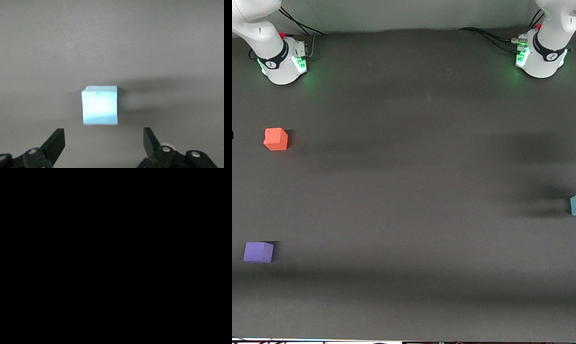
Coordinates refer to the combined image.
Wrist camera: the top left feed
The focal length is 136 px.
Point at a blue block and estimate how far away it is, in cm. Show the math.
Position in the image: (99, 105)
Edge pixels: (82, 105), (117, 105)
Span in the image = 117 - 82 = 35 px
Physical span ≈ 6.0 cm
Distance = focal length × physical span / span in the image = 136 × 6.0 / 35 = 23.3 cm
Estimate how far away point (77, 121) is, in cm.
29.8
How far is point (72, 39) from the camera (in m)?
0.268
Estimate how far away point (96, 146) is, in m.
0.307
